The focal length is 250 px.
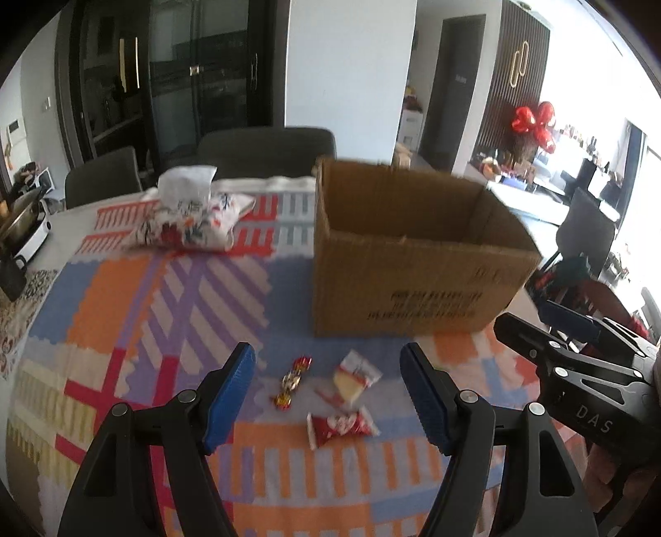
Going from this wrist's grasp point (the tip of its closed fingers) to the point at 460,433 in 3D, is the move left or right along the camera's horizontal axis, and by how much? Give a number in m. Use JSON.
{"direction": "right", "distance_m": 0.040}

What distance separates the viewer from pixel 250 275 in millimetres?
339

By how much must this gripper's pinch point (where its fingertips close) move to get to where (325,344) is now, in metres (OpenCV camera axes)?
(-0.002, 0.036, 0.148)

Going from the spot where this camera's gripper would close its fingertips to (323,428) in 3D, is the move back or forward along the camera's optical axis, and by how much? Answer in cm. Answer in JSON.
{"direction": "forward", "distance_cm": 7.1}

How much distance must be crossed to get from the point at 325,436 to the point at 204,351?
161 mm

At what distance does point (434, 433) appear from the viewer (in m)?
0.068

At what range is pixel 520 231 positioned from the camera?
22.4cm

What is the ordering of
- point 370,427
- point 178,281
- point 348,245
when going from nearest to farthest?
point 348,245 < point 370,427 < point 178,281

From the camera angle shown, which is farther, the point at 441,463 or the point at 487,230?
the point at 487,230

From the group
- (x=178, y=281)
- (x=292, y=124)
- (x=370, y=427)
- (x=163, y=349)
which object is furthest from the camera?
(x=292, y=124)

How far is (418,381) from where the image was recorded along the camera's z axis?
0.292 feet

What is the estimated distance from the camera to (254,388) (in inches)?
9.28

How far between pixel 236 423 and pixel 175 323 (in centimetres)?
15.0

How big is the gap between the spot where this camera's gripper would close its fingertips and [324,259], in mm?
75

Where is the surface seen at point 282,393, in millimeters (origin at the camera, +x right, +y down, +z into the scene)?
(-44, 110, 228)

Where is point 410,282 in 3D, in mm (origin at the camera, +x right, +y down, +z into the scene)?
(70, 2, 207)

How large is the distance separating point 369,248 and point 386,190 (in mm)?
150

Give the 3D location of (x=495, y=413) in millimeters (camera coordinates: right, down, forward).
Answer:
(58, 46, 65)

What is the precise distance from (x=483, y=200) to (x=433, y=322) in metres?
0.183

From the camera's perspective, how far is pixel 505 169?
5.672 ft

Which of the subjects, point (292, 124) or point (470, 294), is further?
point (292, 124)

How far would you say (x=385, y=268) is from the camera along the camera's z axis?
193mm

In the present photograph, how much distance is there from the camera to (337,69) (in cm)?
88.4

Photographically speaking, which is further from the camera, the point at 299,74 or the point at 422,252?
the point at 299,74

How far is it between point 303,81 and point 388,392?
126.3cm

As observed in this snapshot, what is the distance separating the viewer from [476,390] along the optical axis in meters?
0.241

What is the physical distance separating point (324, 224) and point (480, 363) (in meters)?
0.257
